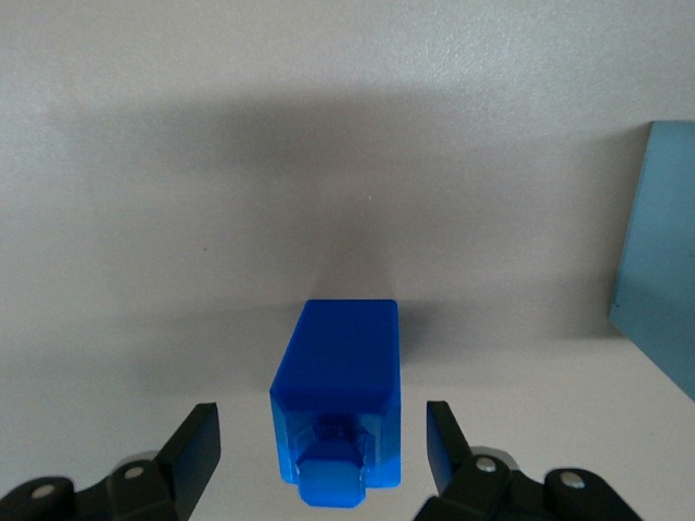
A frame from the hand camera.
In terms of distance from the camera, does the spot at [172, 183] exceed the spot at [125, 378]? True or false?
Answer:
false
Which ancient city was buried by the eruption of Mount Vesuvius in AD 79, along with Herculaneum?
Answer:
Pompeii
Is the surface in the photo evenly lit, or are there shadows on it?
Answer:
There are soft shadows
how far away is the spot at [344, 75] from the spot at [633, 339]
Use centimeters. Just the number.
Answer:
16.5
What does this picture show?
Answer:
A bright blue blocky object sits on a pale surface between two black gripper fingers, with part of a blue-gray object at the right edge.
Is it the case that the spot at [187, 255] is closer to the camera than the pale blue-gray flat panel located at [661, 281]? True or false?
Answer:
false
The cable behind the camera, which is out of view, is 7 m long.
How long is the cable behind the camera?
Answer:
7 m
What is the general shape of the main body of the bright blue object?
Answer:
A rectangular block
